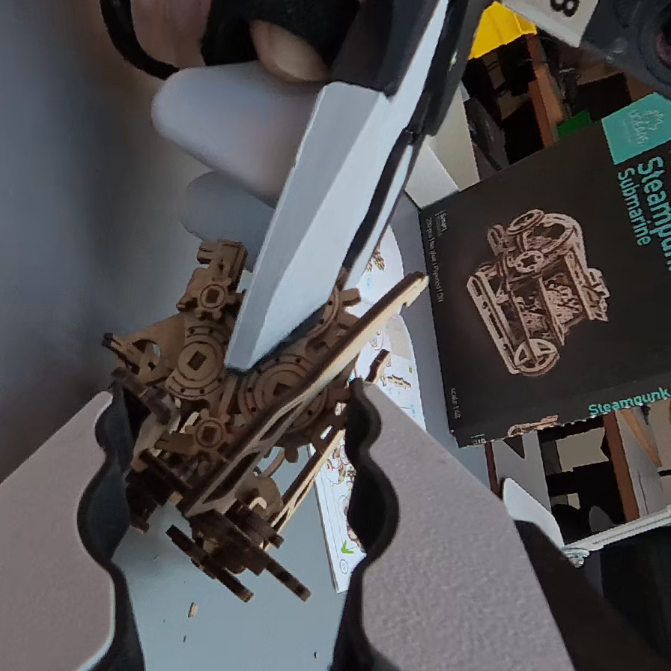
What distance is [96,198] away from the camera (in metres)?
0.200

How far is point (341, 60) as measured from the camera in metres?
0.143

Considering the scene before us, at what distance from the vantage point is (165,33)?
188mm

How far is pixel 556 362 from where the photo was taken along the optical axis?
0.405m
